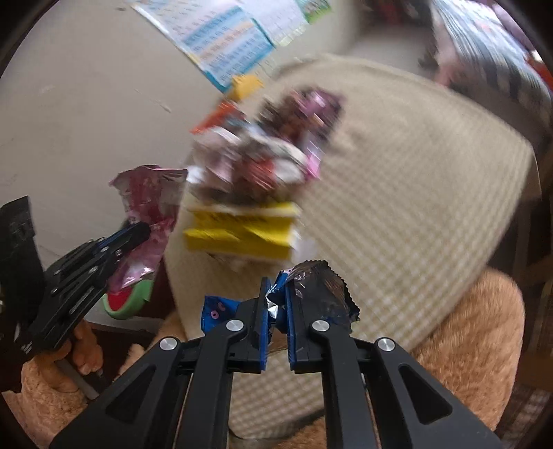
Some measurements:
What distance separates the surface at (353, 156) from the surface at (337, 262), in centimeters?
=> 13.1cm
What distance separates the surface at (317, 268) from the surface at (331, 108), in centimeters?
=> 21.0cm
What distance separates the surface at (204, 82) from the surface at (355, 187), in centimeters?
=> 70.9cm
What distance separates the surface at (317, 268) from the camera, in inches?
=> 4.8in
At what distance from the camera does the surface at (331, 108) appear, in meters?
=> 0.227m
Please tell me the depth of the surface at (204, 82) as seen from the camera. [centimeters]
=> 59.4cm
